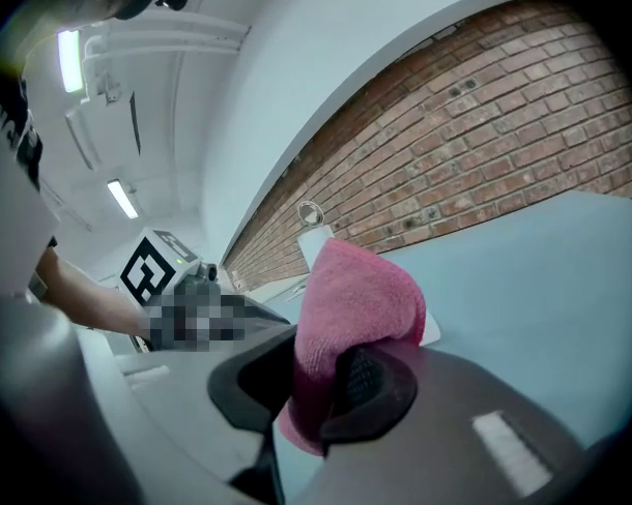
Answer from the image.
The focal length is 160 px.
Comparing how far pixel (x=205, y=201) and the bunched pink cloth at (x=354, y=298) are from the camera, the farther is pixel (x=205, y=201).
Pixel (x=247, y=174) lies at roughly 103.8 centimetres from the camera.
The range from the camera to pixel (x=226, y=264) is 322.4 centimetres.
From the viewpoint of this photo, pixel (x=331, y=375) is 7.9 centimetres away.
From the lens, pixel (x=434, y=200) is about 45.2 centimetres away.
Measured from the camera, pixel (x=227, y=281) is 338.6 centimetres away.
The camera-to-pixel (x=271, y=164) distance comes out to 80.4 centimetres.
